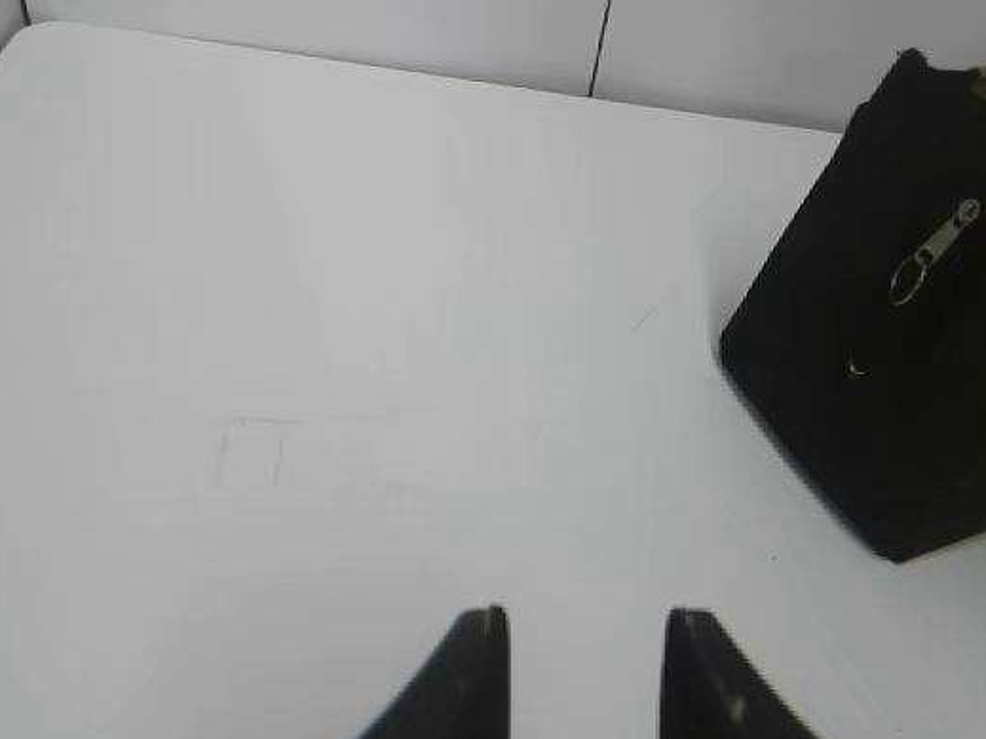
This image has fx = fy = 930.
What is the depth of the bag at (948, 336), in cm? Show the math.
Real size: about 20.1 cm
Edges: (948, 73), (948, 542)
Size in the image = 542 - 73 = 469 px
Distance from the camera = focal length * real size / size in the image = 930 * 20.1 / 469 = 39.9 cm
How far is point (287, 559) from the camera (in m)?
0.397
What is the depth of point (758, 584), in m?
0.426
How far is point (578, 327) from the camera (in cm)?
52.8
